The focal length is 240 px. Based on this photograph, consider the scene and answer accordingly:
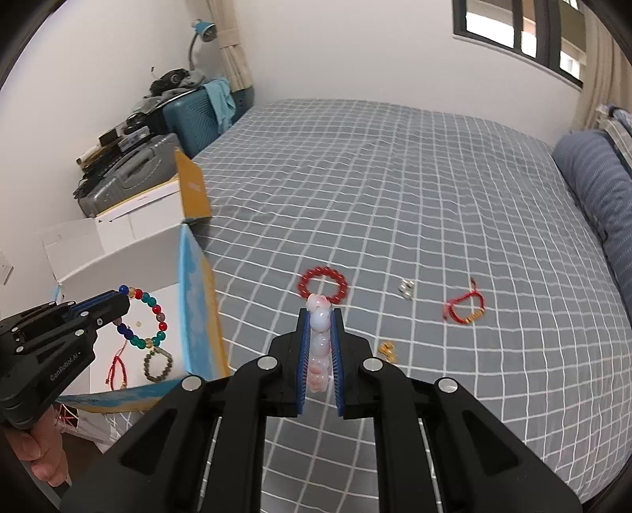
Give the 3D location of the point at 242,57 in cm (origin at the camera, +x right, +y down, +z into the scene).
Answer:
(-38.3, -95.9, 82.9)

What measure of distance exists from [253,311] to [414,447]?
0.34 metres

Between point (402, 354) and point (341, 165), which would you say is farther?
point (341, 165)

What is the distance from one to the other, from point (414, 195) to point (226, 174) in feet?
1.78

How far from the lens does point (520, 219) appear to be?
468 mm

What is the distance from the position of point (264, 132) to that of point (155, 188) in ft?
1.77

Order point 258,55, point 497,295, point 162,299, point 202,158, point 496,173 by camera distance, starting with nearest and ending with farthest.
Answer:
point 497,295, point 162,299, point 496,173, point 202,158, point 258,55

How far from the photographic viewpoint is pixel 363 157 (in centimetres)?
68.0

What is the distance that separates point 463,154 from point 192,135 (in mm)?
1026

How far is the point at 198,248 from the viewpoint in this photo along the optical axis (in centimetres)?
34.6

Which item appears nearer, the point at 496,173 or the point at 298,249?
the point at 298,249

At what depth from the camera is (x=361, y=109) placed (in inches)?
34.18

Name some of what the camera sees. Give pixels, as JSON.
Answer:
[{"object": "multicoloured bead bracelet", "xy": [143, 320]}, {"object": "dark bead bracelet", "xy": [157, 362]}, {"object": "red cord bracelet", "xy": [117, 366]}]

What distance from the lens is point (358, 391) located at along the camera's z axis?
0.216 feet

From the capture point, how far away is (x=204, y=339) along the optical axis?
0.25 m

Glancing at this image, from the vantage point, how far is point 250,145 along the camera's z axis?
0.80 metres

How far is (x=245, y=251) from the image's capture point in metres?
0.44

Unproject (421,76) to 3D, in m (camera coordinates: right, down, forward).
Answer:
(0.422, -0.767, 0.758)
